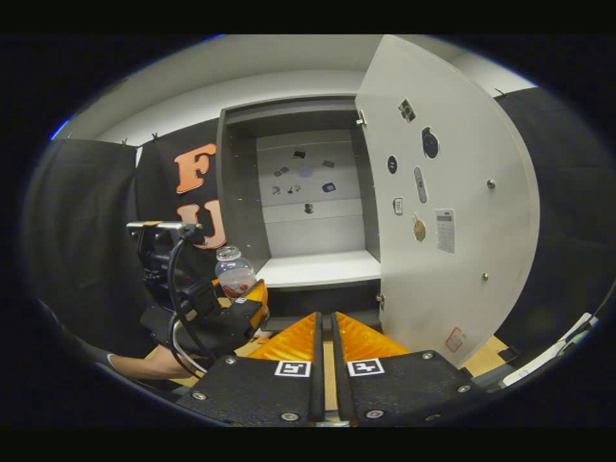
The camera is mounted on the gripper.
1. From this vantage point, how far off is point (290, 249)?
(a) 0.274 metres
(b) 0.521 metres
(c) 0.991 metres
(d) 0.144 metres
b
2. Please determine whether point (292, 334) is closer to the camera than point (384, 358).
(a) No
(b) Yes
a
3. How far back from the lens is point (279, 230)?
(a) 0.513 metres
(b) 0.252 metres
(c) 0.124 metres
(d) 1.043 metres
a
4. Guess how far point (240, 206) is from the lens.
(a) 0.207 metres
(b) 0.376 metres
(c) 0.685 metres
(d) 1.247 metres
b
